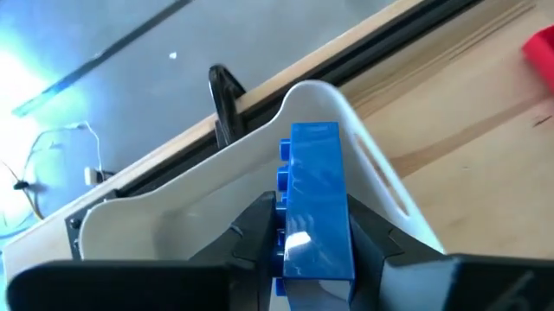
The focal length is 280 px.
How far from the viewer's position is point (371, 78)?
24.2 centimetres

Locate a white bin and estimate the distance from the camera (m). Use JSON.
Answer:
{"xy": [320, 90], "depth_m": 0.174}

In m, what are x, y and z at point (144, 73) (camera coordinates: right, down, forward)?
(-0.727, -0.459, 1.513)

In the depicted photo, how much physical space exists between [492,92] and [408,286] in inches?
8.85

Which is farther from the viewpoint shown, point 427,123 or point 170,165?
point 170,165

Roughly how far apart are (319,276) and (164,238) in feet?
0.744

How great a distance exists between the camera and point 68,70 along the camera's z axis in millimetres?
1694

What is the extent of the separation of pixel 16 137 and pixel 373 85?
2.215 meters

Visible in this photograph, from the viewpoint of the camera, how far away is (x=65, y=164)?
1.524m

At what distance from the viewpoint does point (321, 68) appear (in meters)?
0.244

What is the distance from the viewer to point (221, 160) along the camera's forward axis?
0.214 metres

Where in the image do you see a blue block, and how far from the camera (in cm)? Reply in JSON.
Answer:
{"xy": [316, 199], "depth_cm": 8.7}

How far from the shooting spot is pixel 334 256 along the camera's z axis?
0.074m

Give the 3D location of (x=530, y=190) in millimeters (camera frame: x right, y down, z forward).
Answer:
(174, 22, 192)

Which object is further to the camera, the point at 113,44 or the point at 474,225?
the point at 113,44

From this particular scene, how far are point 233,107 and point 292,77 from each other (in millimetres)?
60

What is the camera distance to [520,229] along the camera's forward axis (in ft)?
0.617

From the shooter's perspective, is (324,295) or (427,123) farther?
(427,123)

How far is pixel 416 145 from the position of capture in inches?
8.61
